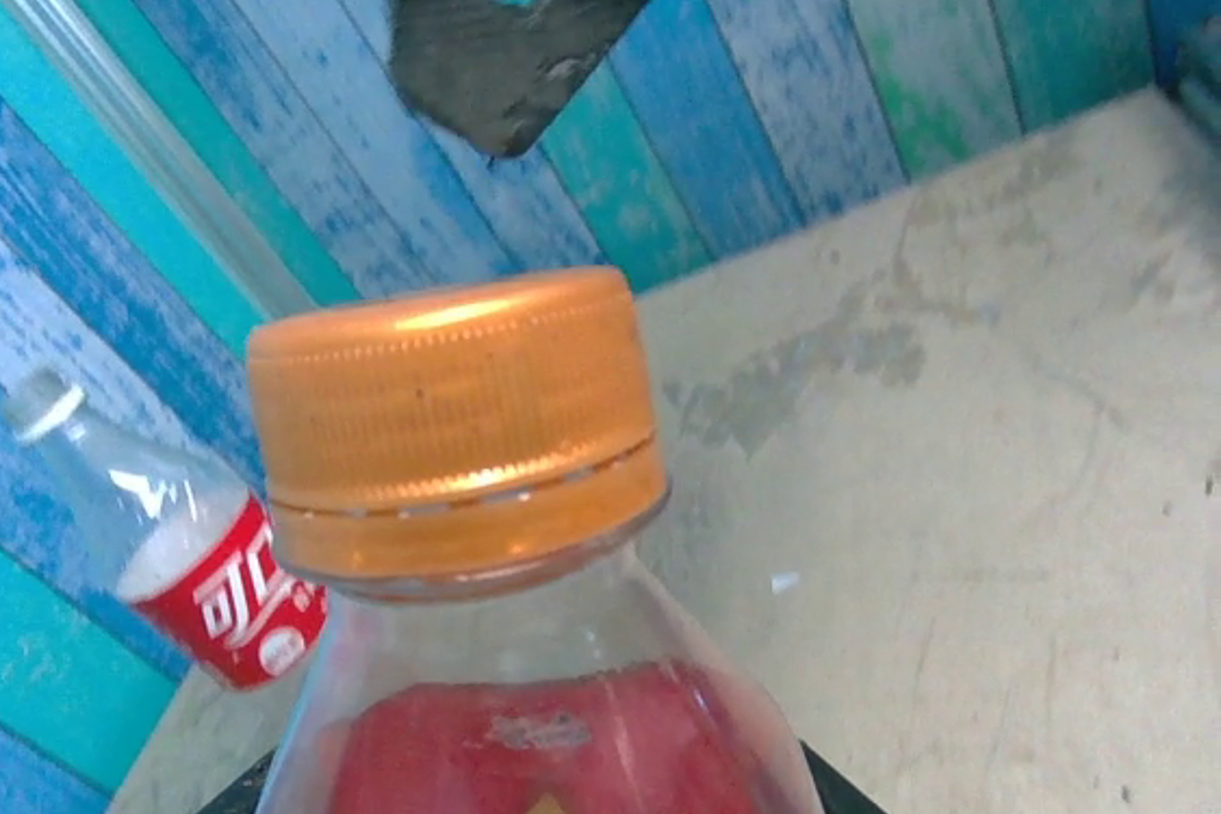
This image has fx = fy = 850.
> If the gripper were directly over the orange cap at pixel (452,430) but should be over the red bottle at pixel (176,532), which way should it shift to correct the error, left or right?
left
> Comparing closeness to the camera, which of these claims is accurate: the orange cap at pixel (452,430) is nearer or the red bottle at pixel (176,532) is nearer?
the orange cap is nearer
> Which should a helper touch first if told to work through the objects from right to left in this photo, the red-wrapped bottle at pixel (534,806) or the red bottle at pixel (176,532)?
the red-wrapped bottle
> First claim: the red-wrapped bottle at pixel (534,806) is closer to the camera than the red bottle at pixel (176,532). Second claim: the red bottle at pixel (176,532) is closer to the camera than the red-wrapped bottle at pixel (534,806). Which should be accepted, the first claim or the second claim?
the first claim
> If this picture were rotated 90 degrees counterclockwise, which of the orange cap at pixel (452,430) or the red-wrapped bottle at pixel (534,806) would be further left?
the orange cap
